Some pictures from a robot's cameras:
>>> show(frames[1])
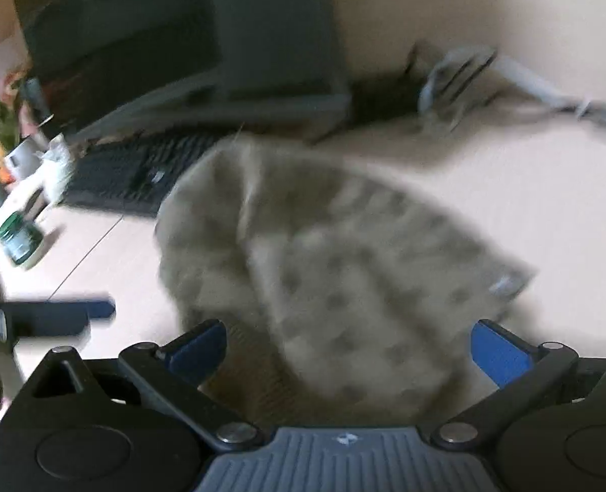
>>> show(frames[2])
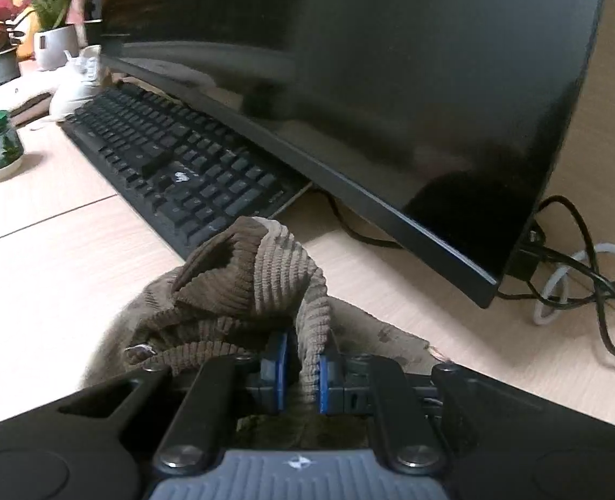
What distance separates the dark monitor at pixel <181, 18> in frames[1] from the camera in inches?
12.5 in

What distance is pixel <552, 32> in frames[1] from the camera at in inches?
11.8 in

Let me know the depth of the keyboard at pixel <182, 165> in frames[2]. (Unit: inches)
15.4 in

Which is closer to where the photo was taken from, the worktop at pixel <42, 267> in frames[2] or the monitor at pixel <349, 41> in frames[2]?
The monitor

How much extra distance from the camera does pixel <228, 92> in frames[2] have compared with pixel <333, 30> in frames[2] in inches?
4.4 in

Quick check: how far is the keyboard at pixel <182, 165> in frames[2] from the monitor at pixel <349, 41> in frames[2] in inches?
9.2 in

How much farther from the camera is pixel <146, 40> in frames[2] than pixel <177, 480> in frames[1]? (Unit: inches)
15.5 in

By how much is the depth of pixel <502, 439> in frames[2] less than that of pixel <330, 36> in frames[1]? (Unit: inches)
7.5 in

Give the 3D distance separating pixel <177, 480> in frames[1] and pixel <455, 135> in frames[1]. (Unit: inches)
16.7 in

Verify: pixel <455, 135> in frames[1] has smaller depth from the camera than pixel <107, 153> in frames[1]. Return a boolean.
True

